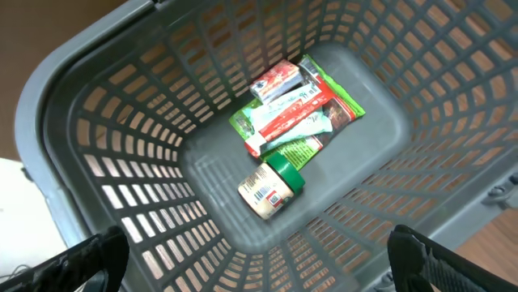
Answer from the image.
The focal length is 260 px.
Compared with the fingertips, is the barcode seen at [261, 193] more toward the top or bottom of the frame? top
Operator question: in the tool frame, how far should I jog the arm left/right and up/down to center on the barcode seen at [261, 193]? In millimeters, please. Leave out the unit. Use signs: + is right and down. 3, 146
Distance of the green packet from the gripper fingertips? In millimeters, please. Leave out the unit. 367
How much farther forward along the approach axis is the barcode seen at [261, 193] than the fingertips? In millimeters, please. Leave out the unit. 228
